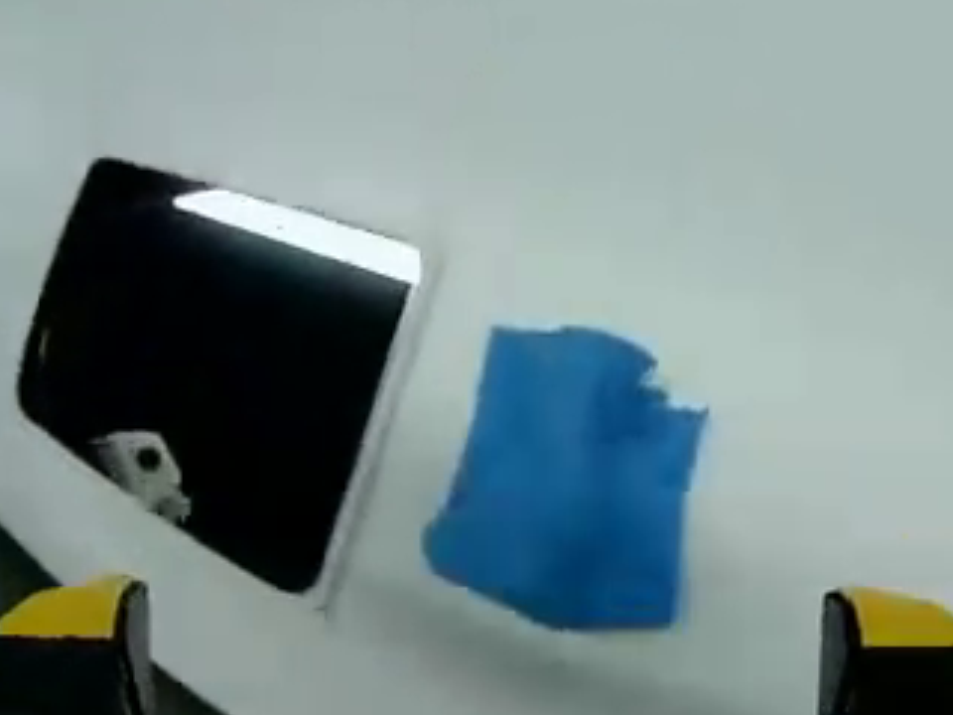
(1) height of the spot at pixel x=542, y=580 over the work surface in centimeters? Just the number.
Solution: 2
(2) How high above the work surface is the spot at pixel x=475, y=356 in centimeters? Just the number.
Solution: 0
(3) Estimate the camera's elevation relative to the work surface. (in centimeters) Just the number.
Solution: 24
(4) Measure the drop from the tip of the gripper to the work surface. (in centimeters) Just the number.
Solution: 10
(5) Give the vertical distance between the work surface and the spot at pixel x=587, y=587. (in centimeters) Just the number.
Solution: 2
